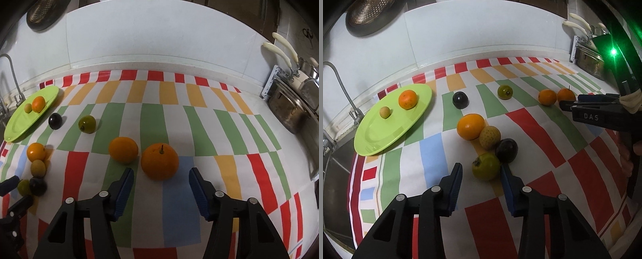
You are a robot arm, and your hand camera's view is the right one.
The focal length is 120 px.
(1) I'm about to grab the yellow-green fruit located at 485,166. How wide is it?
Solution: 2.9 cm.
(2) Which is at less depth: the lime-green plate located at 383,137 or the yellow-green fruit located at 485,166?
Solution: The yellow-green fruit.
